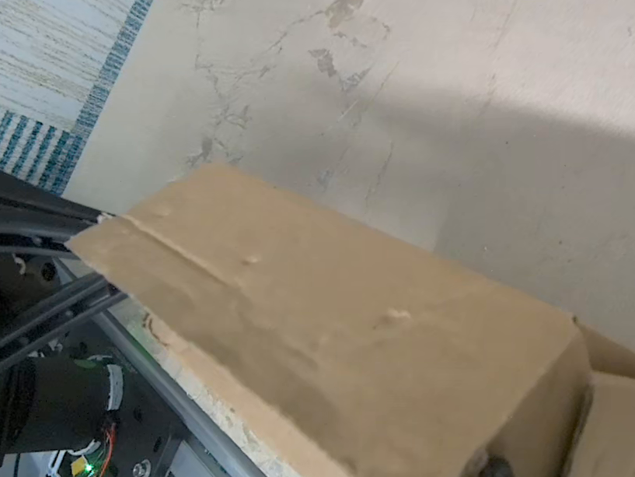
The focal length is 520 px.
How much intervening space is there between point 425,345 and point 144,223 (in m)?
0.107

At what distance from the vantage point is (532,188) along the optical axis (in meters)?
0.270

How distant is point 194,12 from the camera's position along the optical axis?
58.6 cm

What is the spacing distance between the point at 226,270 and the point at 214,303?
1.3 centimetres

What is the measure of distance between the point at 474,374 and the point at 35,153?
2.379ft

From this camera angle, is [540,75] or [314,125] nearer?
[540,75]

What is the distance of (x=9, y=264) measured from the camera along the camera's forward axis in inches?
9.03

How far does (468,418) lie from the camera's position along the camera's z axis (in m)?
0.087

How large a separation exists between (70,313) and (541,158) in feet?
0.715

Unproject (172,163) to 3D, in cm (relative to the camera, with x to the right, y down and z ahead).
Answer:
(-12.3, -6.6, 54.2)

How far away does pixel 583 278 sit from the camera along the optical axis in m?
0.240

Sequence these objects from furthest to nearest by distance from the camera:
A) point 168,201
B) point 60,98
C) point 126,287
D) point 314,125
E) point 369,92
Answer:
point 60,98 → point 314,125 → point 369,92 → point 168,201 → point 126,287

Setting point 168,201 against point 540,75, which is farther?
point 540,75

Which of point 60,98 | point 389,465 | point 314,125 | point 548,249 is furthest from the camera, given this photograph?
point 60,98

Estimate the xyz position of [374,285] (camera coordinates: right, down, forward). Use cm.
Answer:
(1.4, 1.0, 12.4)

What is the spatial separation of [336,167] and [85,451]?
0.935 ft

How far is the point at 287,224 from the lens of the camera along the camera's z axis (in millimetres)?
158

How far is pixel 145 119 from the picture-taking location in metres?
0.596

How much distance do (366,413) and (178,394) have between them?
381 mm

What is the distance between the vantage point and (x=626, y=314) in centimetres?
22.2

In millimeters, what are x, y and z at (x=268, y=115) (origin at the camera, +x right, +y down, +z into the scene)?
(-35, -95, 456)

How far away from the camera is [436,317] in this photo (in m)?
0.109

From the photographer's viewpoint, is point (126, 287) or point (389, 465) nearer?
point (389, 465)
